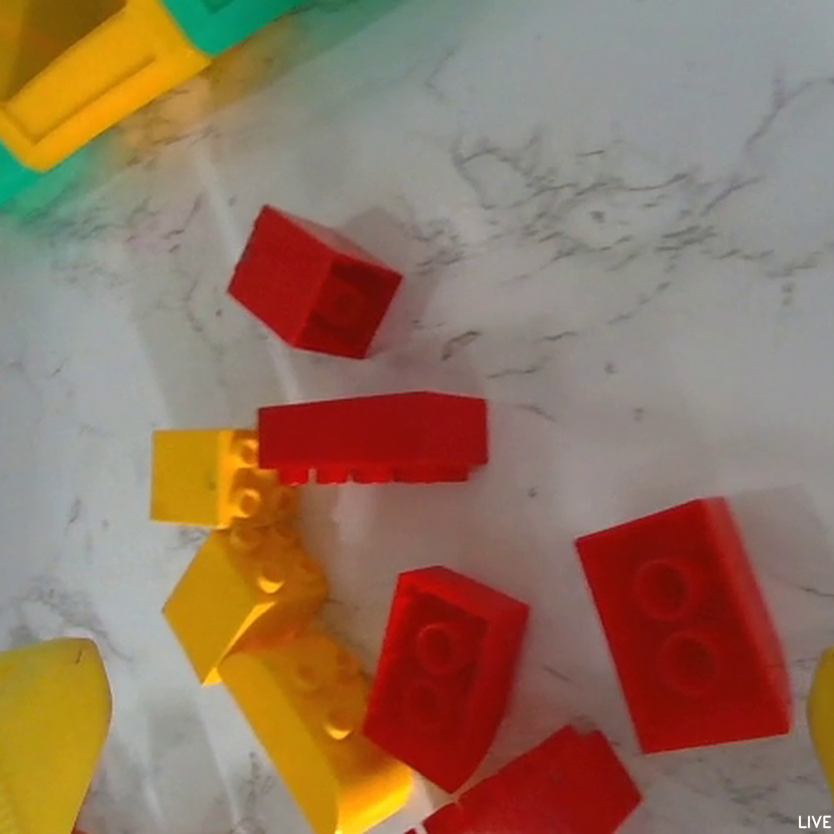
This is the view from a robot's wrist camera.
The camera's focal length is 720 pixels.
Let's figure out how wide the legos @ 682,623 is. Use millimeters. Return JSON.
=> {"answer_mm": 35}
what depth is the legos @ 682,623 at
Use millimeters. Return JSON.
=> {"answer_mm": 153}
